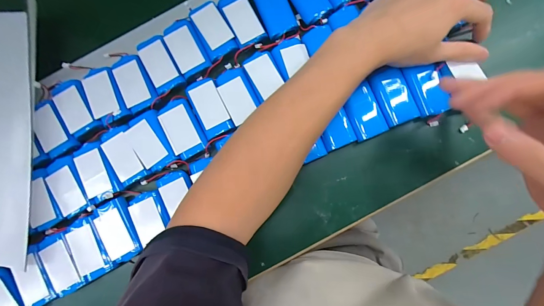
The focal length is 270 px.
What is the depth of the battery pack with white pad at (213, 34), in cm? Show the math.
Endpoints: (200, 6), (225, 54)
True size ≈ 6.3 cm
Size in pixels = √((225 − 200)² + (54 − 6)²) = 54 px
Distance from the camera = focal length × true size ÷ size in pixels = 270 × 6.3 ÷ 54 = 31.5 cm
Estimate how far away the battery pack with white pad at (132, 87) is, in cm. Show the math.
Endpoints: (121, 57), (146, 107)
True size ≈ 6.6 cm
Size in pixels = √((146 − 121)² + (107 − 57)²) = 56 px
Distance from the camera = focal length × true size ÷ size in pixels = 270 × 6.6 ÷ 56 = 31.8 cm
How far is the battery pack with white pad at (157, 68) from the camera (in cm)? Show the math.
Endpoints: (146, 40), (172, 87)
True size ≈ 6.3 cm
Size in pixels = √((172 − 146)² + (87 − 40)²) = 54 px
Distance from the camera = focal length × true size ÷ size in pixels = 270 × 6.3 ÷ 54 = 31.5 cm
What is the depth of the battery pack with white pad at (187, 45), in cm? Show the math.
Endpoints: (173, 23), (198, 71)
True size ≈ 6.4 cm
Size in pixels = √((198 − 173)² + (71 − 23)²) = 54 px
Distance from the camera = focal length × true size ÷ size in pixels = 270 × 6.4 ÷ 54 = 32.0 cm
